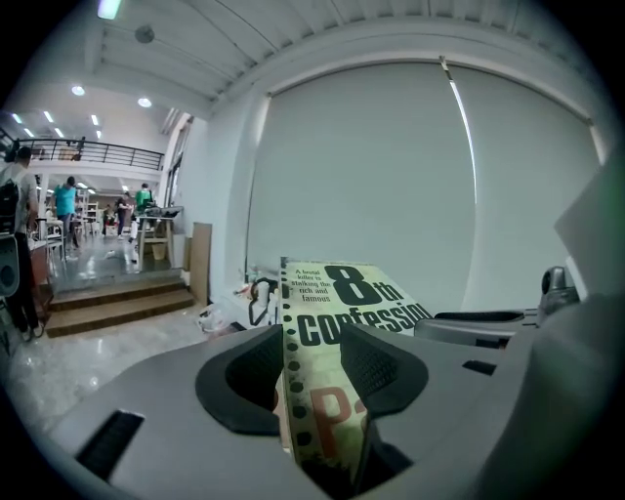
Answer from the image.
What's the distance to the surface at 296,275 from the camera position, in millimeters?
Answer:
approx. 147 mm
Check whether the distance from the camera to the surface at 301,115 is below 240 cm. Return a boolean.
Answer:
true
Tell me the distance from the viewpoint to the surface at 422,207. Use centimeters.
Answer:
approx. 69.3 cm
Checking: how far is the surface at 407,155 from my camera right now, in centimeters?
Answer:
approx. 70.1 cm
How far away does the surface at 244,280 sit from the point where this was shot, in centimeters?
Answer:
approx. 147.6 cm
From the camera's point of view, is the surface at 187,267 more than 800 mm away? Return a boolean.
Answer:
true
